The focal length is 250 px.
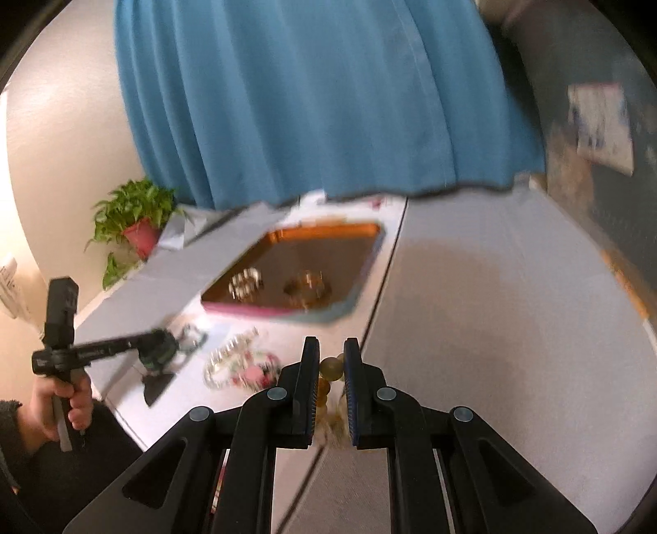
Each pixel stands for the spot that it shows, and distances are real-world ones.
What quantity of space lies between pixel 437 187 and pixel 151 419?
0.615 meters

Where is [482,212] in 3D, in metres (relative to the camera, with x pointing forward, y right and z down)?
(0.406, 0.291, -0.124)

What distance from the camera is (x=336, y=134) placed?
511 mm

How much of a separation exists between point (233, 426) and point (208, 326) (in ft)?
0.943

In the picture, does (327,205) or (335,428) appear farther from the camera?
(327,205)

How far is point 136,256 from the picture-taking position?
2.518 ft

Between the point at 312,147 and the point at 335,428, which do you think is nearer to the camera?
the point at 335,428

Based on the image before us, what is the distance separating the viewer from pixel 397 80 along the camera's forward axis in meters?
0.371

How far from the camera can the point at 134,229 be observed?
65.1 centimetres

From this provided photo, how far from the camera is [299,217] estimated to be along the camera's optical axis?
61.9 centimetres

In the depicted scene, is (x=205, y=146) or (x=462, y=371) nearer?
(x=462, y=371)

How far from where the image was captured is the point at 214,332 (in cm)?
29.9

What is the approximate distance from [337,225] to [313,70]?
375 mm

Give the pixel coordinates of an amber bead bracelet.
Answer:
(331, 368)

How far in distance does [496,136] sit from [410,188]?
23.4 cm

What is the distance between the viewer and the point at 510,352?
0.169 metres

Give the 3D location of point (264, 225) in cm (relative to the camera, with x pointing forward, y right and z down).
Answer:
(64.0, -17.1, -13.6)

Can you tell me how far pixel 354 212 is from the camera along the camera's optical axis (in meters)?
0.554
